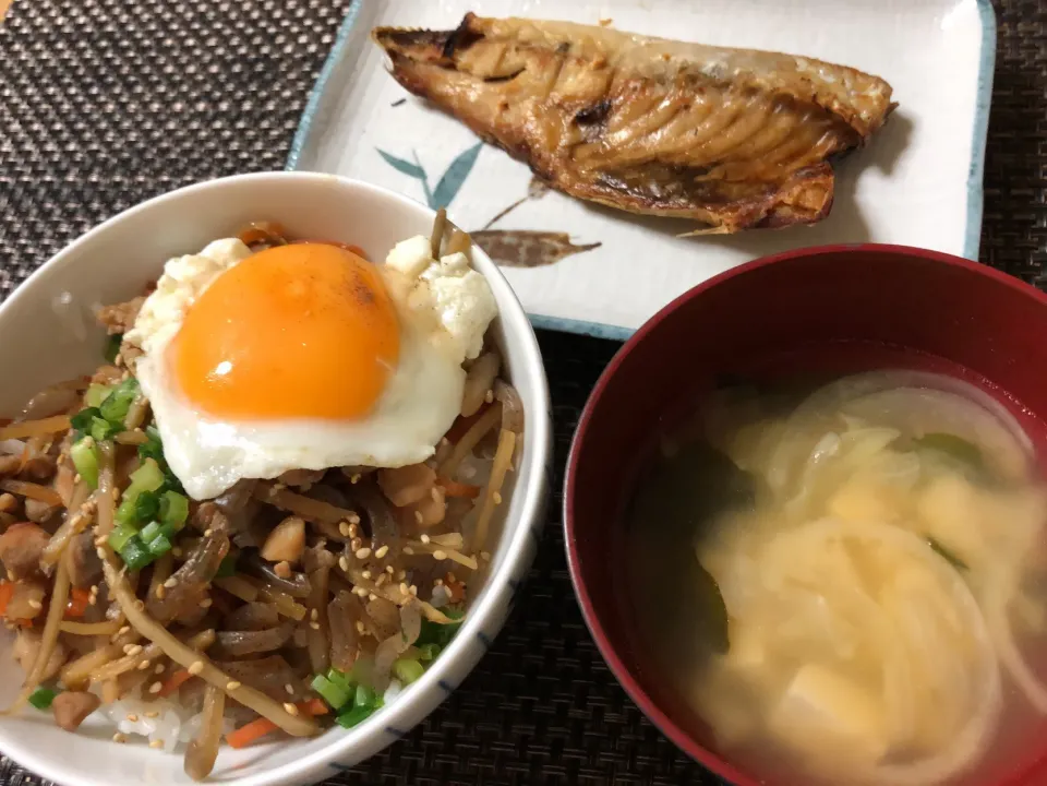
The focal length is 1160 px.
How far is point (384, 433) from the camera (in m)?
0.28
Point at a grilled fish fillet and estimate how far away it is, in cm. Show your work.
Position in the image: (651, 114)
Endpoints: (372, 35), (861, 144)
Span in the image = sqrt((861 - 372)^2 + (144 - 35)^2) = 501 px
Physical span ≈ 14.9 cm
Depth = focal length * physical span / span in the image = 1160 * 14.9 / 501 = 34.5 cm
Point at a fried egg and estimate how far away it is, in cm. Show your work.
Position in the image: (305, 358)
Endpoints: (142, 384), (485, 329)
Span in the image = sqrt((485 - 142)^2 + (384 - 329)^2) = 347 px
Physical span ≈ 8.3 cm
Depth = focal length * physical span / span in the image = 1160 * 8.3 / 347 = 27.7 cm
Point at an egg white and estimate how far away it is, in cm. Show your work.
Position in the image: (314, 440)
Endpoints: (154, 404), (481, 342)
Span in the image = sqrt((481 - 154)^2 + (404 - 342)^2) = 333 px
Physical span ≈ 8.0 cm
Depth = focal length * physical span / span in the image = 1160 * 8.0 / 333 = 27.9 cm
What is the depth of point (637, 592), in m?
0.26
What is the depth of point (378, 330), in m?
0.28
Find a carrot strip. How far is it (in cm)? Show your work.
Position in the image: (268, 725)
Endpoints: (226, 741), (324, 703)
Span in the image = sqrt((324 - 226)^2 + (741 - 703)^2) = 105 px
Physical span ≈ 2.4 cm
Depth = focal length * physical span / span in the image = 1160 * 2.4 / 105 = 26.5 cm
